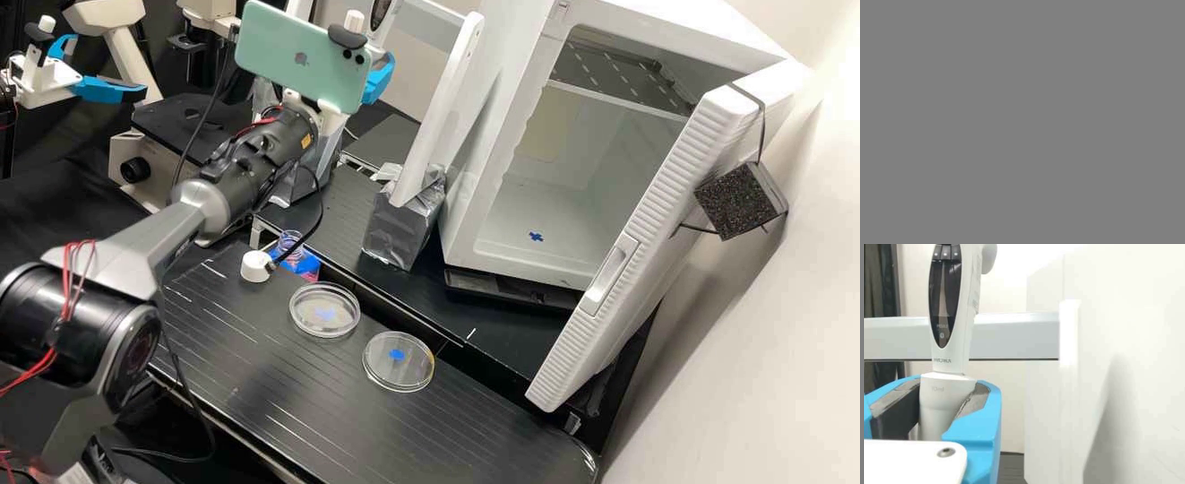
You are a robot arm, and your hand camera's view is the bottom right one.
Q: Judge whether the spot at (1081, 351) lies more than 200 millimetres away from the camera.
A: yes
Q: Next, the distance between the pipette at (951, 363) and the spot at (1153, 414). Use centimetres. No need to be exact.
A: approx. 20 centimetres
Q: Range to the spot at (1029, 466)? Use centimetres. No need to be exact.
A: approx. 51 centimetres
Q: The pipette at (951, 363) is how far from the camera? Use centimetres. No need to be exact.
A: approx. 12 centimetres
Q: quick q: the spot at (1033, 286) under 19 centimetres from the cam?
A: no
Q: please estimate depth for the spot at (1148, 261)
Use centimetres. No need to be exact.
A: approx. 23 centimetres
